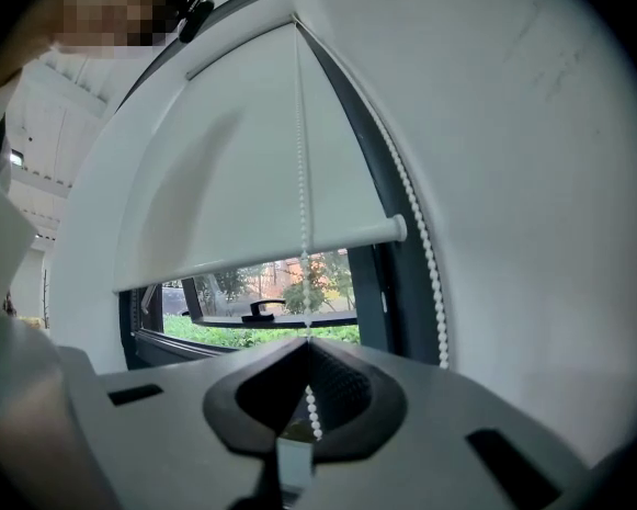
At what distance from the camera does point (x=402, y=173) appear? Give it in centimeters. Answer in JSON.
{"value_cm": 15.3}
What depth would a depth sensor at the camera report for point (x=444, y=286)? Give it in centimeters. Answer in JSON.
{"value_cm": 11.9}
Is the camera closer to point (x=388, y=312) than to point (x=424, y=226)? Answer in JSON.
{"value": false}
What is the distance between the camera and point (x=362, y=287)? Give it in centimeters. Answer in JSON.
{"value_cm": 18.4}
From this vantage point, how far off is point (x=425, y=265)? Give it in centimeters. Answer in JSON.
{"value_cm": 13.7}
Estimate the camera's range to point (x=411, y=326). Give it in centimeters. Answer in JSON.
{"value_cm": 13.3}
